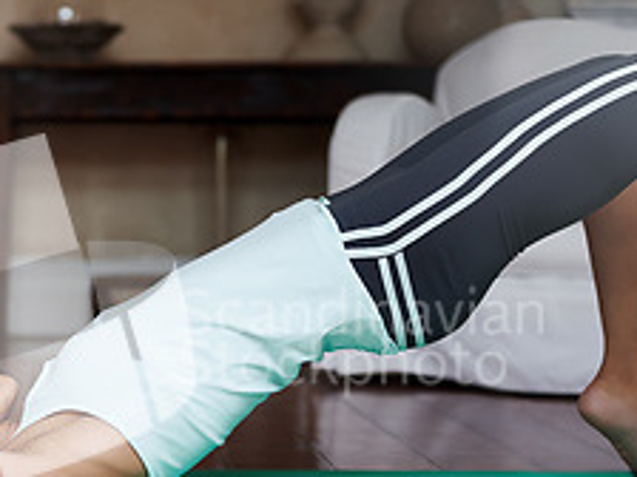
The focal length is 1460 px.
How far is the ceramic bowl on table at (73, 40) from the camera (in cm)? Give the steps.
Endpoints: (9, 31), (123, 27)
Actual span: about 35.0 cm
Apparent span = sqrt((123 - 9)^2 + (31 - 27)^2) = 114 px
Distance from the camera = focal length * actual span / apparent span = 1460 * 35.0 / 114 = 448.2 cm
